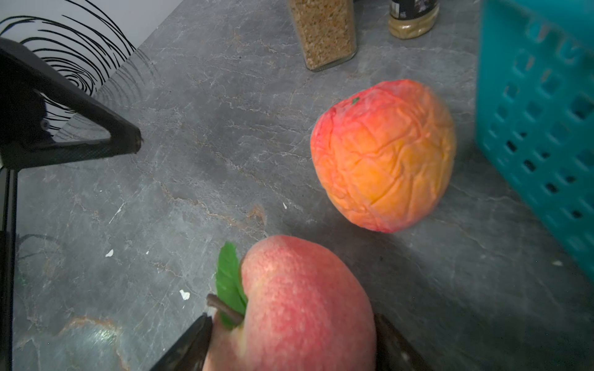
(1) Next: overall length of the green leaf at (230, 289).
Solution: ~3.0 centimetres
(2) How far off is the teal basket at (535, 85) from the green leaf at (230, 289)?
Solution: ~13.5 centimetres
